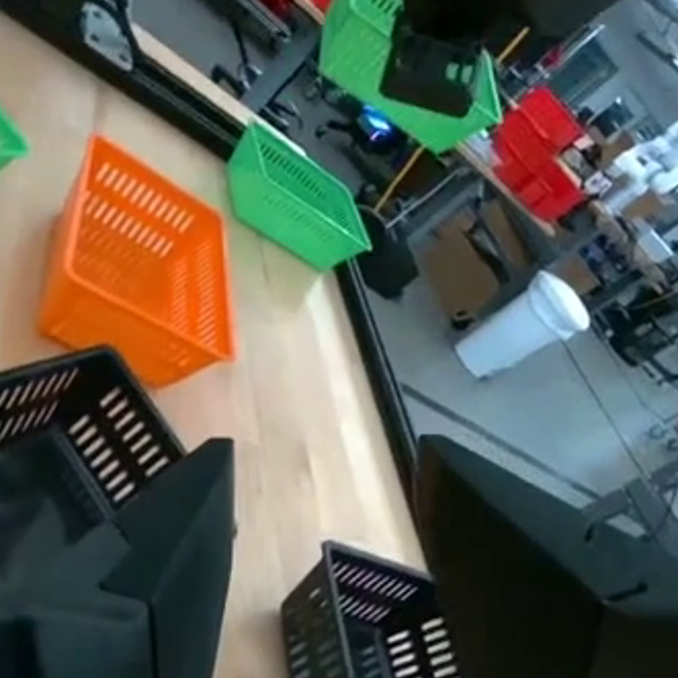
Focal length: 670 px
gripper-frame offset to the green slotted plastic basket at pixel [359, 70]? Right 5.1 centimetres, then up 7.3 centimetres, then forward 34.6 centimetres.
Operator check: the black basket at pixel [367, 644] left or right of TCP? Right.
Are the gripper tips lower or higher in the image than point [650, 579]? Higher.
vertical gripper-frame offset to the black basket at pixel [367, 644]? Down 25.3 centimetres.
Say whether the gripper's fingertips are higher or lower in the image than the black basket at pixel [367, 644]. Higher.
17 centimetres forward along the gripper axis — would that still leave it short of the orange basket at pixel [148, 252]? Yes.
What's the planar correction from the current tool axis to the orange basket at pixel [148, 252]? Left 9.1 centimetres, then down 4.9 centimetres.
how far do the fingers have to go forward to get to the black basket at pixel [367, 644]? 21.9 centimetres.
